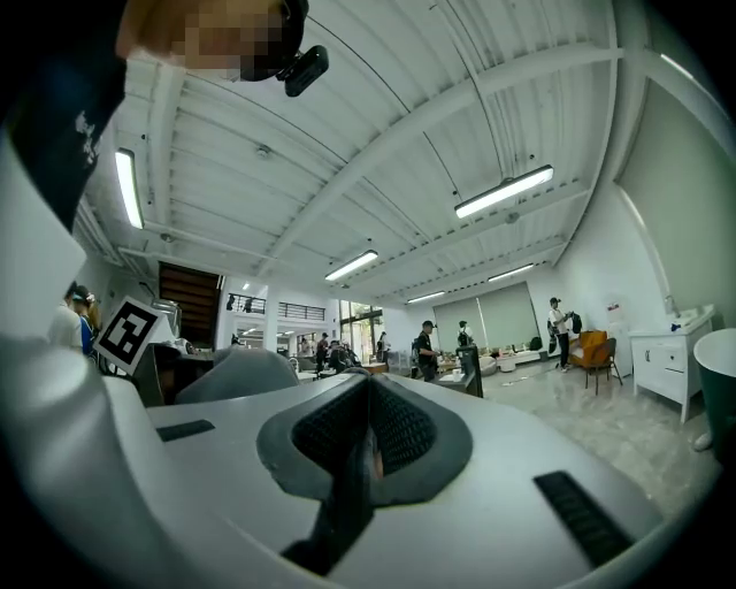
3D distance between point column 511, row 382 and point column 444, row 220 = 3.8 meters.
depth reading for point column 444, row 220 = 2.4 meters.
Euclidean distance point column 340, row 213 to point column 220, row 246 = 2.2 meters.
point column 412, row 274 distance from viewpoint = 4.2 meters.
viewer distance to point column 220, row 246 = 2.5 meters.
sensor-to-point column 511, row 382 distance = 3.0 meters.
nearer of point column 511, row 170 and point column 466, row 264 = Point column 511, row 170.
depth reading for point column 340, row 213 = 2.2 meters.
